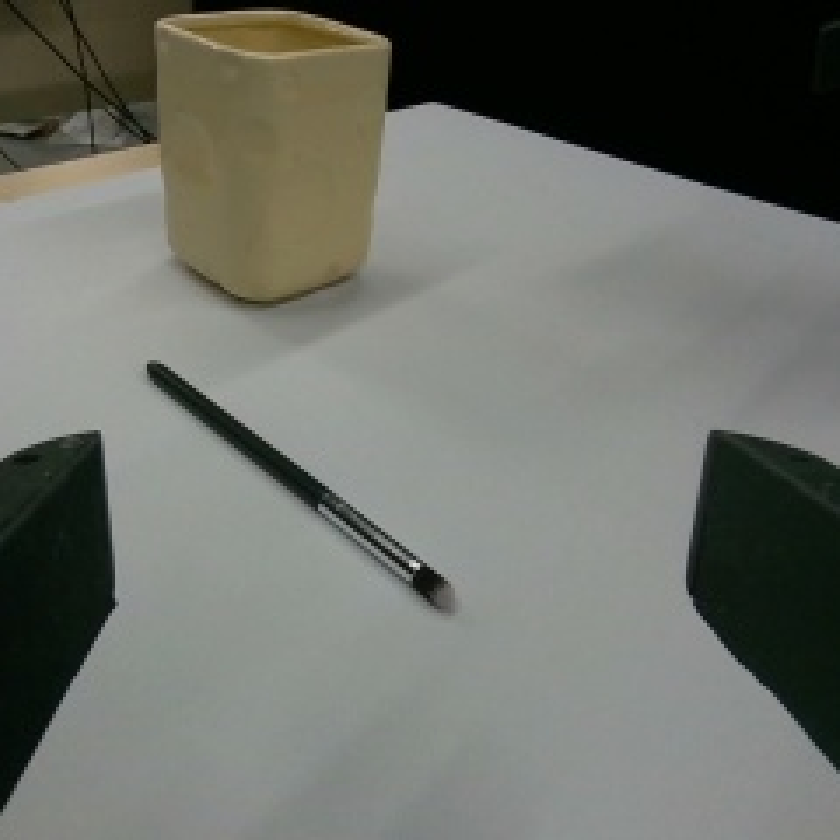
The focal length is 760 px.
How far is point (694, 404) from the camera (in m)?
0.319
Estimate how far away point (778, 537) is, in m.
0.086
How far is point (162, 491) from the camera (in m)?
0.246
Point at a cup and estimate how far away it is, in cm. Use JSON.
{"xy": [274, 148], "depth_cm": 30.1}
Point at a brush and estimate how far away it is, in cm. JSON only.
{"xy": [295, 481], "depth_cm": 25.1}
